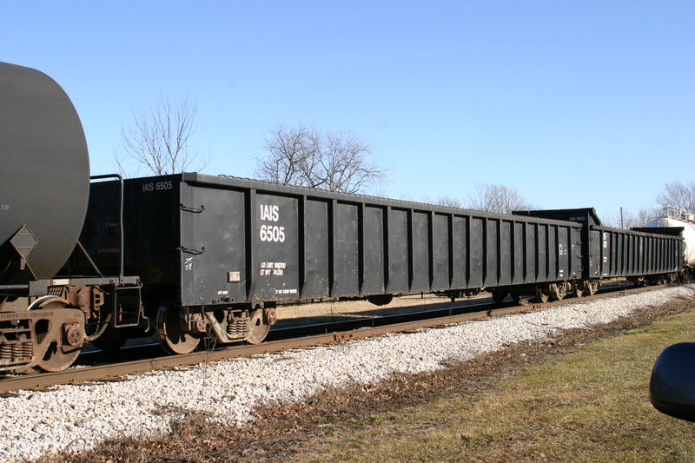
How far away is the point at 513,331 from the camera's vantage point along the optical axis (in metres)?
14.0

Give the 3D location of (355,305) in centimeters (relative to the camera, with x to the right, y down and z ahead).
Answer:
(33, 292, 2336)

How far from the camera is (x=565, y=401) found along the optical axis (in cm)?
729

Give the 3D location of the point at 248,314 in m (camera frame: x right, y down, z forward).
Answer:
(-1.86, 1.56, 11.05)

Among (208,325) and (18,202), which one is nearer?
(18,202)

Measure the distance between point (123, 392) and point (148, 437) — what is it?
5.35ft

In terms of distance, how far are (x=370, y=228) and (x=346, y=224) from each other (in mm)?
849

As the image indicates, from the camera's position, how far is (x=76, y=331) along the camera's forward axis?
8.05 m

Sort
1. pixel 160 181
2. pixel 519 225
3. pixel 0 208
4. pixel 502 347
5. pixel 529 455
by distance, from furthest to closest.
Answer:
pixel 519 225
pixel 502 347
pixel 160 181
pixel 0 208
pixel 529 455

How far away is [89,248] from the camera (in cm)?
1059

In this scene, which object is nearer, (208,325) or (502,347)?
(208,325)

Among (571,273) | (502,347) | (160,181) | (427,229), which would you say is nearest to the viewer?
(160,181)

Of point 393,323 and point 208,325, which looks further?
point 393,323

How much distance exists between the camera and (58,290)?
26.3 feet

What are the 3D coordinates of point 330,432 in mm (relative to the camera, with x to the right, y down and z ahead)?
(-183, 2165, 6371)

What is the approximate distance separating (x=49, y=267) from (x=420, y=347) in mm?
6814

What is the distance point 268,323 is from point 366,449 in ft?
20.3

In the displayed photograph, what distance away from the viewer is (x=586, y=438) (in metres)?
5.72

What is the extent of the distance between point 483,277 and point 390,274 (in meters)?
4.91

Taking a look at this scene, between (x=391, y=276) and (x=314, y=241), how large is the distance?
9.02 ft

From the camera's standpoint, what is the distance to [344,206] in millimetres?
12758

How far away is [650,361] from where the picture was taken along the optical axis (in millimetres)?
9672

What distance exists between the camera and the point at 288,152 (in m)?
48.4
